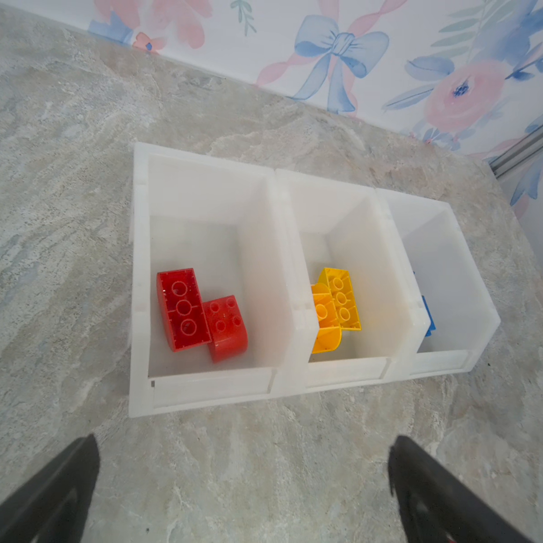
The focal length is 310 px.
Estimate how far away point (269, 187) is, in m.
0.266
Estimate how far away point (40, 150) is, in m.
0.286
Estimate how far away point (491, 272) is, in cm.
49.6
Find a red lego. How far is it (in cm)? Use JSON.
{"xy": [227, 326], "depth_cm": 26.1}
